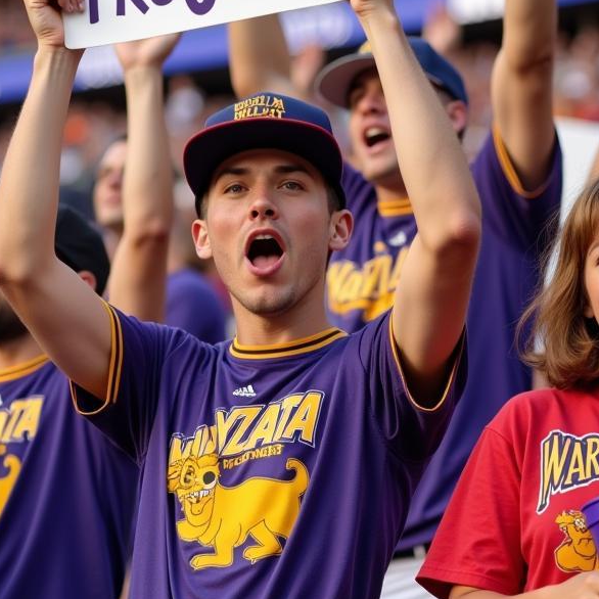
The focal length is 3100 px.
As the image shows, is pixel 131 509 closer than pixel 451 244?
No

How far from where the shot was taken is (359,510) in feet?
17.0

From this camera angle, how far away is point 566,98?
62.1ft

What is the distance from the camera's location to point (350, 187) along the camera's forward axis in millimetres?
7911

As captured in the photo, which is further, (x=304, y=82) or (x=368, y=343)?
(x=304, y=82)

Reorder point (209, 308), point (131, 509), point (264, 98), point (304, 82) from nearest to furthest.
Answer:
point (264, 98) → point (131, 509) → point (209, 308) → point (304, 82)

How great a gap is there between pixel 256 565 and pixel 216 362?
0.75m

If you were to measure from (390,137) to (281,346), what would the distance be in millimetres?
2144

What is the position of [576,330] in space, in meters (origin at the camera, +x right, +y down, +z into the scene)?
(0.48, 0.05, 5.40)

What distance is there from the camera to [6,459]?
22.6 feet

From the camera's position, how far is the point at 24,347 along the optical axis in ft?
24.2

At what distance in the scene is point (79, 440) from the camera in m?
6.93

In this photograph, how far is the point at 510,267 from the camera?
282 inches

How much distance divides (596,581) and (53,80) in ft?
5.45

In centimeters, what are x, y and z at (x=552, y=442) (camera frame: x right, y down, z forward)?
(42, 24, 512)

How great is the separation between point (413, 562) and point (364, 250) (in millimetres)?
1089

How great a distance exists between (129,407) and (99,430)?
64 cm

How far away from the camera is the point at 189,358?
5.83m

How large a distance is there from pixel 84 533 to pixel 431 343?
6.33 ft

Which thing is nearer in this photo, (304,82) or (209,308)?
(209,308)

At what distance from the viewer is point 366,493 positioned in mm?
5251

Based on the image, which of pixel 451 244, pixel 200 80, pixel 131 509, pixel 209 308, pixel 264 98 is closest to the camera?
pixel 451 244

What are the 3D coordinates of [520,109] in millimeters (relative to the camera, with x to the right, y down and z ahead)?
(508, -435, 7106)
